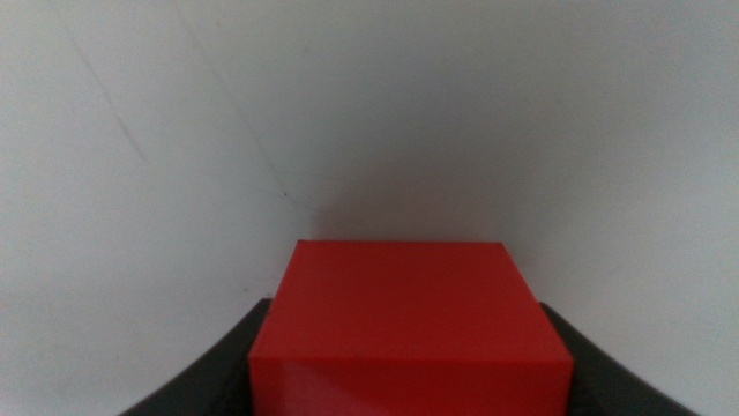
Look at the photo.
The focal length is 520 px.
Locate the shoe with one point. Shoe not visible
